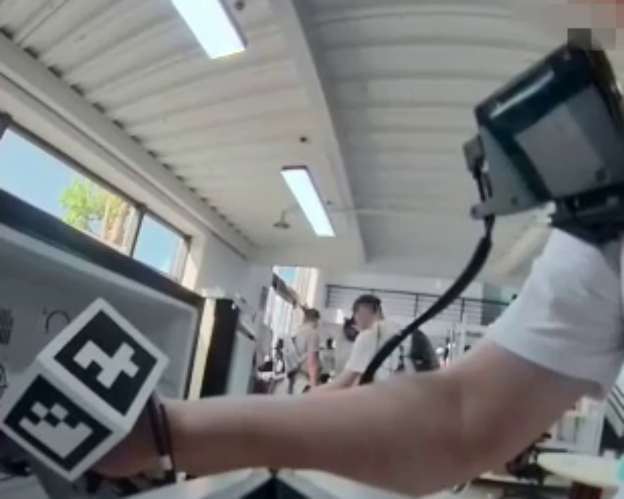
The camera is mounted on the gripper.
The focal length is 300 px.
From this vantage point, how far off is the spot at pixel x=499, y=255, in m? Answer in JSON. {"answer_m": 3.55}
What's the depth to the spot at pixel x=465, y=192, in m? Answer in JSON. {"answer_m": 2.62}
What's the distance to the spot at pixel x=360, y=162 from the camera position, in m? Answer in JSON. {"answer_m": 2.48}
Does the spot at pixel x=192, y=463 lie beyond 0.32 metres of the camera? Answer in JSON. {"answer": false}
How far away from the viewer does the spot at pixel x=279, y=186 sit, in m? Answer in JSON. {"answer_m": 2.99}
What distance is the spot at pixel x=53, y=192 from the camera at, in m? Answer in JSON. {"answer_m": 2.04}
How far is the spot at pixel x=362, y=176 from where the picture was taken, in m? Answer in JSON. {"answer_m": 2.65}
